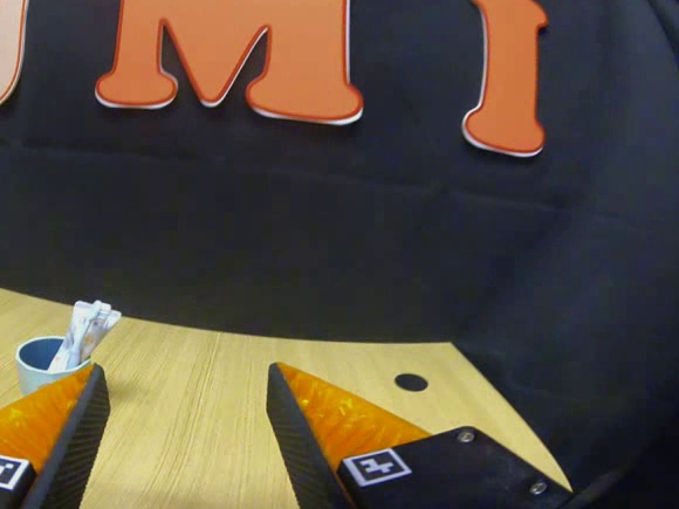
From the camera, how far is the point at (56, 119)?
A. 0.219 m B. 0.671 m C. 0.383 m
C.
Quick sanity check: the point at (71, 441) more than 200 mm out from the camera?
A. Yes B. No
B.
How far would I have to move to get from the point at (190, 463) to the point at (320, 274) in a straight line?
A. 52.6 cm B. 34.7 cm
B.
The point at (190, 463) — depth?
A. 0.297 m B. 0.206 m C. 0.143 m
A.
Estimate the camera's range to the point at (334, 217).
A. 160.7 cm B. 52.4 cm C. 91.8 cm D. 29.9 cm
B.
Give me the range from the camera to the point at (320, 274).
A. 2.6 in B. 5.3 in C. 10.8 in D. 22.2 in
D.
